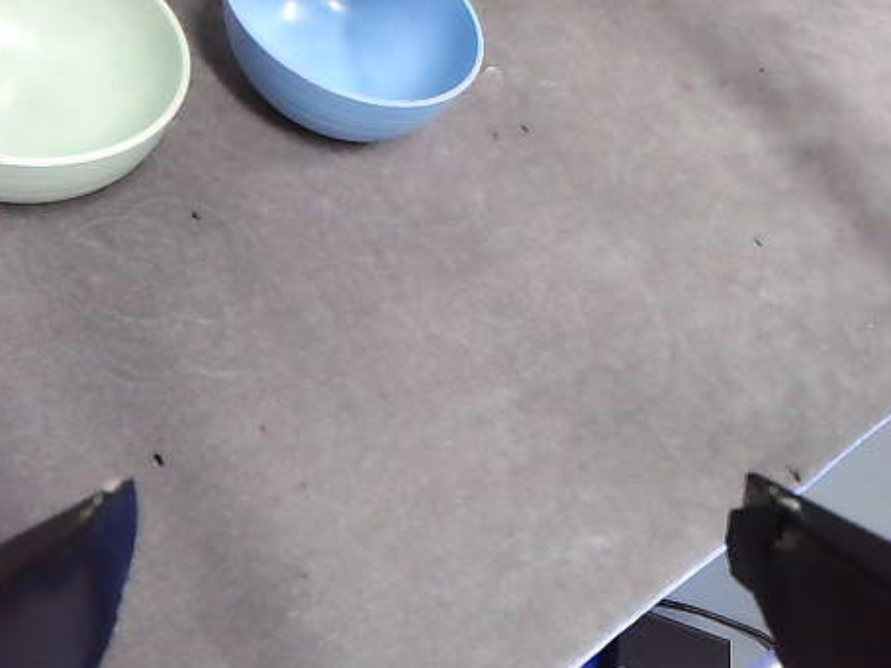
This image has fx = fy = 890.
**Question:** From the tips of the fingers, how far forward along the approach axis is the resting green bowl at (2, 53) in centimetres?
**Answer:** About 30.5 cm

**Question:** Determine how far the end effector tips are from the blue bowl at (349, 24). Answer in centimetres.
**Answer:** About 42.0 cm

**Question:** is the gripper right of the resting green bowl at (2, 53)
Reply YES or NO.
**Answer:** YES

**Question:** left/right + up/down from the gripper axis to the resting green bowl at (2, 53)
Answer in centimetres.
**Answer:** 19.6 cm to the left; 4.7 cm up

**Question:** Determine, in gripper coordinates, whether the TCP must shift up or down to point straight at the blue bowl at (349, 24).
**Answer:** Up

